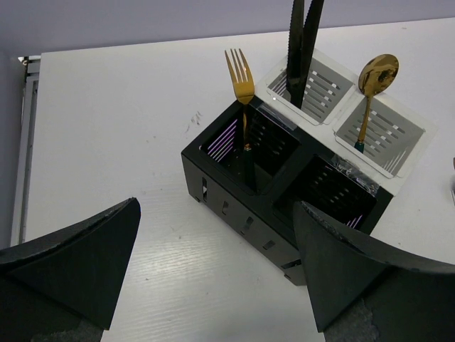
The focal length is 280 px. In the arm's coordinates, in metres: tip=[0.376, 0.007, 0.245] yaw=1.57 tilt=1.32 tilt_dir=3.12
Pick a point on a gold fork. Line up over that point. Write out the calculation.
Gold fork: pixel (242, 78)
Going straight down, the gripper lands at: (214, 262)
Error right in the picture ≈ 0.026 m
Error up in the picture ≈ 0.165 m
Picture right, in the arm's axes = (cos(yaw), sin(yaw)) = (cos(1.57), sin(1.57)) = (0.001, 1.000)
Picture up, in the arm's axes = (-sin(yaw), cos(yaw)) = (-1.000, 0.001)
Move = error right × picture right + error up × picture up = 0.026 × (0.001, 1.000) + 0.165 × (-1.000, 0.001) = (-0.165, 0.026) m
Goal = tip + move = (0.376, 0.007) + (-0.165, 0.026) = (0.211, 0.033) m
Length of the move = √((-0.165)² + 0.026²) = 0.167 m
Lined up already (within 0.02 m)? 0.167 ≥ 0.02, so no
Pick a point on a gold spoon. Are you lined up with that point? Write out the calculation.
Gold spoon: pixel (379, 71)
Going straight down, the gripper lands at: (214, 262)
Error right in the picture ≈ 0.170 m
Error up in the picture ≈ 0.174 m
Picture right, in the arm's axes = (cos(yaw), sin(yaw)) = (cos(1.57), sin(1.57)) = (0.001, 1.000)
Picture up, in the arm's axes = (-sin(yaw), cos(yaw)) = (-1.000, 0.001)
Move = error right × picture right + error up × picture up = 0.170 × (0.001, 1.000) + 0.174 × (-1.000, 0.001) = (-0.174, 0.170) m
Goal = tip + move = (0.376, 0.007) + (-0.174, 0.170) = (0.202, 0.177) m
Length of the move = √((-0.174)² + 0.170²) = 0.243 m
Lined up (within 0.02 m)? 0.243 ≥ 0.02, so no
